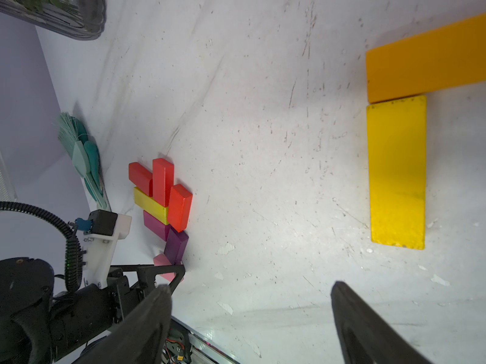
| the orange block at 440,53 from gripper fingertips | 15.0 centimeters |
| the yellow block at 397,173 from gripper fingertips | 11.3 centimeters |
